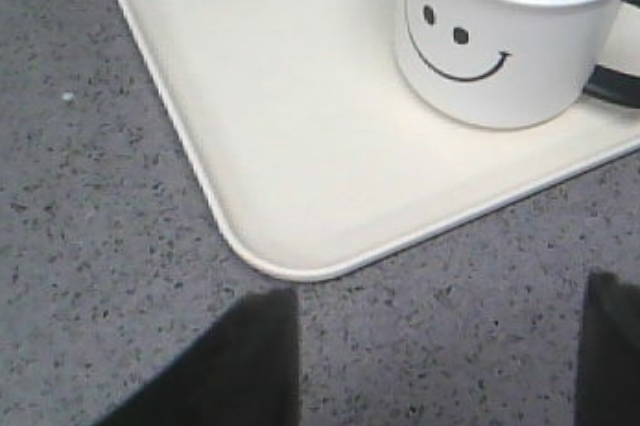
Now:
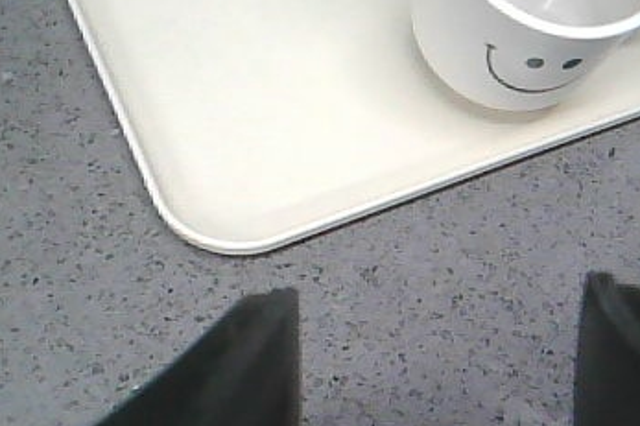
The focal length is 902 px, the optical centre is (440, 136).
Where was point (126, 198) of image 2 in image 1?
[193, 221]
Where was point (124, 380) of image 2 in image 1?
hidden
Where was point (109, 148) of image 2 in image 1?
[174, 169]
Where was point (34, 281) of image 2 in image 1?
[104, 313]
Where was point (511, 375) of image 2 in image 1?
hidden
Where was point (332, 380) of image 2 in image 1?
[410, 413]
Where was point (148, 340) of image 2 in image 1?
hidden
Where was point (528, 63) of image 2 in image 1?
moved
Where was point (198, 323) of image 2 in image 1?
hidden
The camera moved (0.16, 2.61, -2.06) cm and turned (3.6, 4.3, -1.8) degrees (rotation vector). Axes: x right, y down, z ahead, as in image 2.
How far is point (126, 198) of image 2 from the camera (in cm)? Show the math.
In image 1: (193, 221)
Lens distortion: small
Without the rotation = (193, 221) rotated by (-3.6, -4.3, 1.8) degrees = (113, 272)
Parallax in y = 272 - 198 = 74 px
Pixels from centre = 272 - 136 = 136 px
Depth = (focal length * move down - pixels from centre * move ahead) / parallax = (902 * 2.61 - 136 * (-2.06)) / 74 = (2354.22 - (-280.16)) / 74 = 2634.38 / 74 = 35.6 cm
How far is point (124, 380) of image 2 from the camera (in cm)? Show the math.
In image 1: hidden, so can't triangulate
Depth: about 31.0 cm
